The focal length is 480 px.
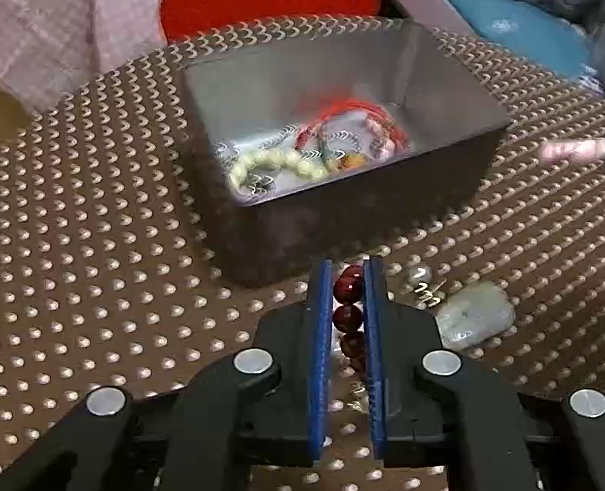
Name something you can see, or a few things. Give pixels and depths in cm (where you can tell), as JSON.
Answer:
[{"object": "pale translucent stone", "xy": [476, 317], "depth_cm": 21.6}, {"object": "charm", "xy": [572, 147]}, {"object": "dark red bead bracelet", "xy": [349, 305]}]

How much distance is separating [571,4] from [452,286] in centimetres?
111.5

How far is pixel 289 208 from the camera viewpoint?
0.18 meters

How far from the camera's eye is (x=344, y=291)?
0.12 m

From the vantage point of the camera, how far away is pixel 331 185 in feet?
0.59

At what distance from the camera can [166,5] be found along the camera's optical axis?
1.19m

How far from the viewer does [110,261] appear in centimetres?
22.6

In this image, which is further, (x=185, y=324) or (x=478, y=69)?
(x=478, y=69)

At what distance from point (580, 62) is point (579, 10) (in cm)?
20.5

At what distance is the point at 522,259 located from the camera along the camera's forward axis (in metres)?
0.24

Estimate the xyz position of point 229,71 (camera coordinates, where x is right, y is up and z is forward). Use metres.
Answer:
(-0.038, 0.086, 0.226)

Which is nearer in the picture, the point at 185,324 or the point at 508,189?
the point at 185,324

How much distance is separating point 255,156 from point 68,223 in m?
0.11

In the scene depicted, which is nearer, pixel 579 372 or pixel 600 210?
pixel 579 372

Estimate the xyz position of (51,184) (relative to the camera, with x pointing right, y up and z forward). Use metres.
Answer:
(-0.145, 0.029, 0.246)

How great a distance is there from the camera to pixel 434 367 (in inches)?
3.16

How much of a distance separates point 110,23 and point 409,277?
76.8cm

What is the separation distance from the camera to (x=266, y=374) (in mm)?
81
